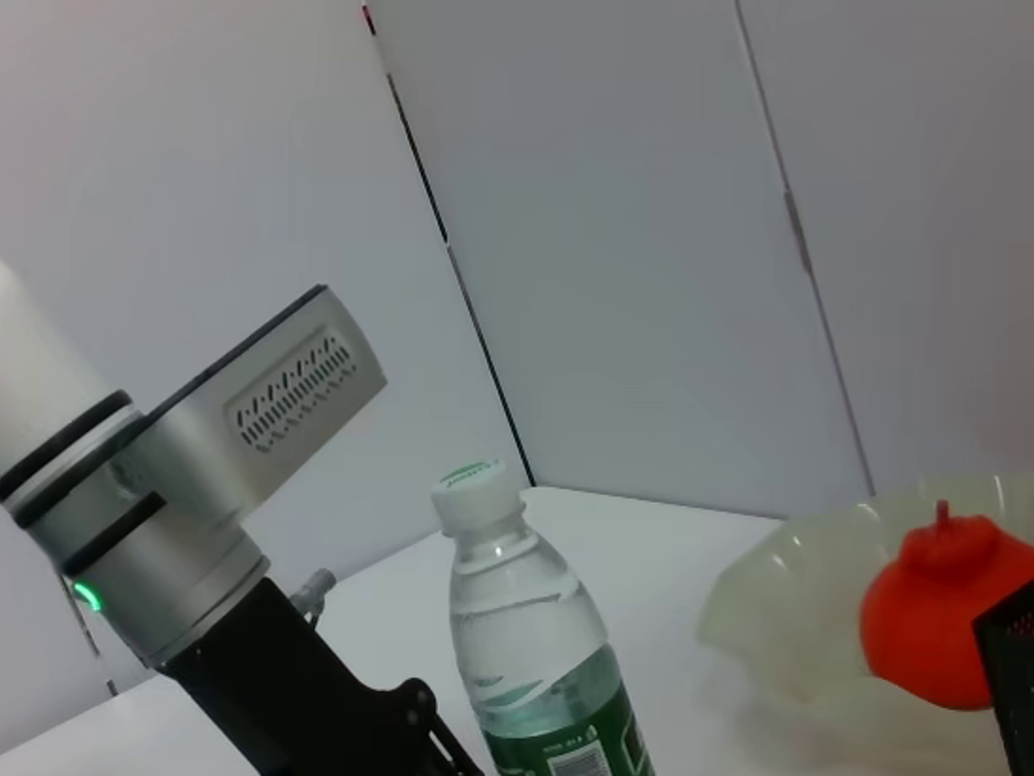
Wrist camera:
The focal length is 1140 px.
Looking at the picture, what's the actual width of the bottle cap near <478, 495>?
2.2 cm or so.
Give me a length estimate for the bottle cap near <478, 495>.
Looks like 3.2 cm.
I need to know which is nearer the camera, the fruit plate near <780, 612> or the bottle cap near <478, 495>.
That would be the bottle cap.
